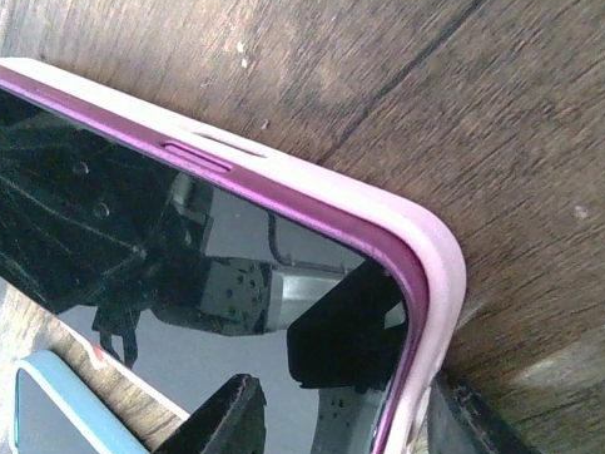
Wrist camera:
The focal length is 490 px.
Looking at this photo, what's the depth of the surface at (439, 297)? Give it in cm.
7.8
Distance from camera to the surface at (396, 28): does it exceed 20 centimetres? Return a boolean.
false
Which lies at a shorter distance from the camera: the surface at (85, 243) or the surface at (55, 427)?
surface at (85, 243)
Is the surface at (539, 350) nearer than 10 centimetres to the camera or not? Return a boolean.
true
